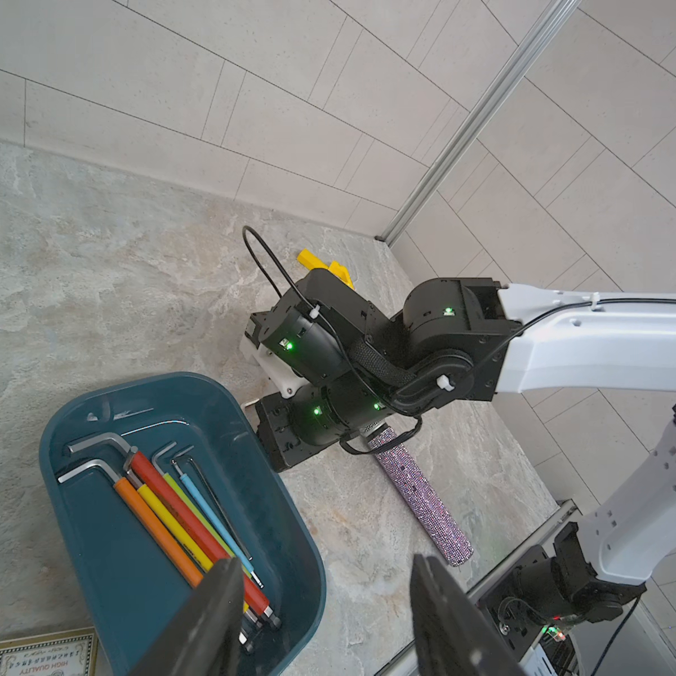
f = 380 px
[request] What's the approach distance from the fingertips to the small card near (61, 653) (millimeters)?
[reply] 71
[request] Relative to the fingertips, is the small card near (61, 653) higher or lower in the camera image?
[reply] lower
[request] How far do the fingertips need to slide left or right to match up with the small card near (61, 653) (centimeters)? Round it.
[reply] 17 left
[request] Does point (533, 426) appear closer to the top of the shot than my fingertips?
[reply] yes
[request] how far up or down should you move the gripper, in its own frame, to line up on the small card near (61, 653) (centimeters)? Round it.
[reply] 18 down
